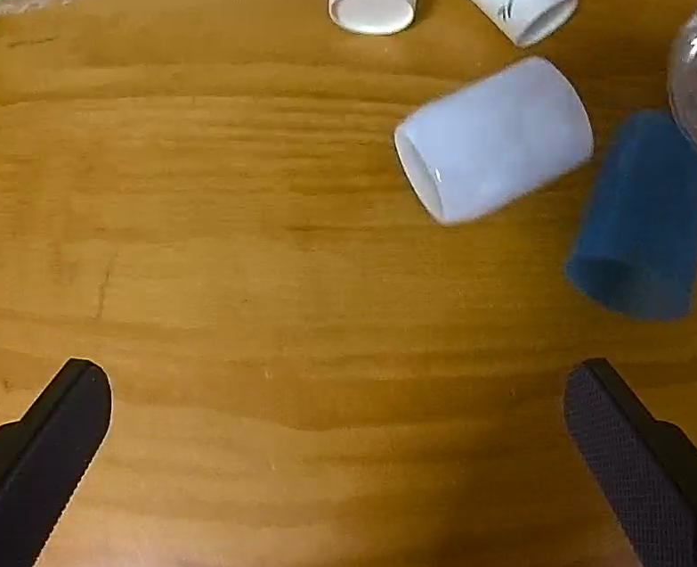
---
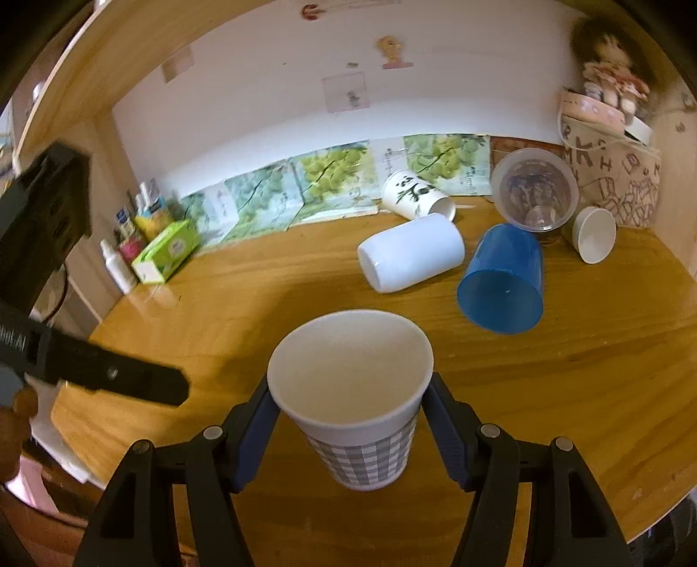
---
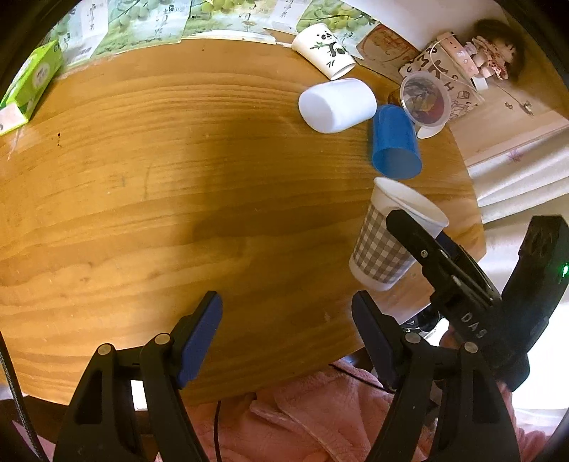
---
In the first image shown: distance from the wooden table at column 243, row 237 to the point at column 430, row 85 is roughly 14.4 centimetres
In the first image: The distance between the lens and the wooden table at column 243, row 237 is 29.4 centimetres.
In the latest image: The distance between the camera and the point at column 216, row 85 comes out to 20.0 centimetres.
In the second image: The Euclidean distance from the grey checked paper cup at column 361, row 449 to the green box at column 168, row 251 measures 49.3 centimetres.
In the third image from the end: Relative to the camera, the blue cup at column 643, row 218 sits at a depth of 23.3 centimetres.
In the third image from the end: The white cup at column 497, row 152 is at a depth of 25.0 centimetres.
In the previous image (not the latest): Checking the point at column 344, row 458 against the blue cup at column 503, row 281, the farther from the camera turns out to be the blue cup at column 503, row 281.
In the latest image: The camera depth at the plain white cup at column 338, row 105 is 19.5 centimetres.
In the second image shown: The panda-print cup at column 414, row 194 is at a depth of 31.0 centimetres.
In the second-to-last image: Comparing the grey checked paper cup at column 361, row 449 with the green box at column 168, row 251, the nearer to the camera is the grey checked paper cup.
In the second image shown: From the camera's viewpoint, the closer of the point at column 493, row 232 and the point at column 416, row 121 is the point at column 493, row 232.
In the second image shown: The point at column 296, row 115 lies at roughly 37.6 centimetres from the camera.
